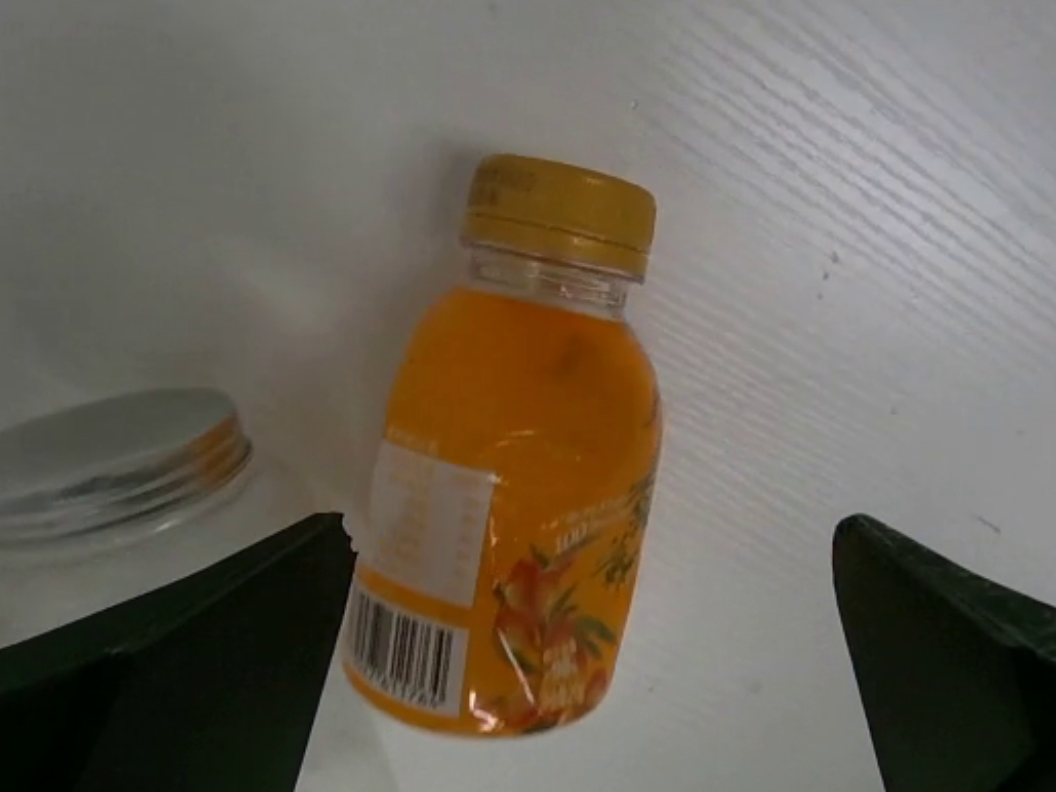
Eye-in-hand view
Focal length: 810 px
Out of the bottle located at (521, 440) and the cap located at (536, 206), which is bigger in real life?
The bottle.

Compared to the cap located at (536, 206), is the bottle down or up on screen?
Down.

